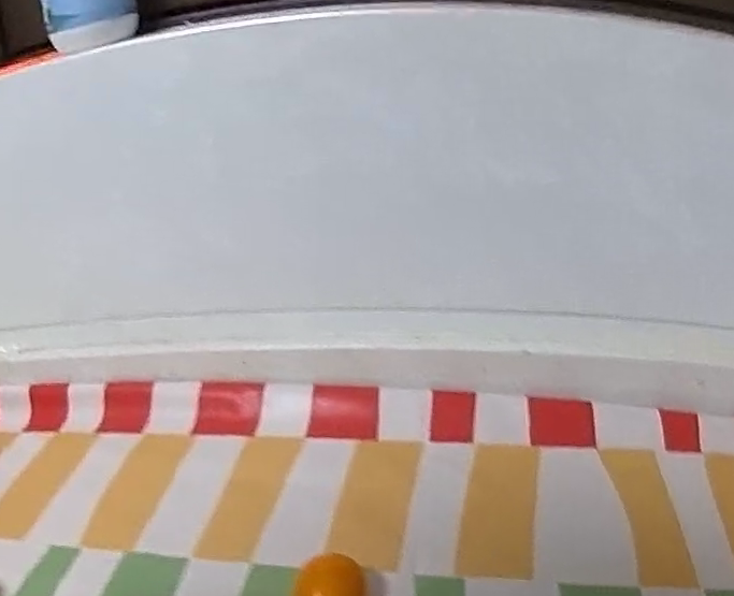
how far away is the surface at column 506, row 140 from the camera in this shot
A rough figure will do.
14 in.
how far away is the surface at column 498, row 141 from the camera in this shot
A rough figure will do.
14 in.
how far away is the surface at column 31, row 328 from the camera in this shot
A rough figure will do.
17 in.
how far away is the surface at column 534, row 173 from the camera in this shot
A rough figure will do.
15 in.
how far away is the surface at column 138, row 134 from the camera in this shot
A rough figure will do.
15 in.
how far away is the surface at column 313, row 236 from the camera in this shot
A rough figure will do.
16 in.
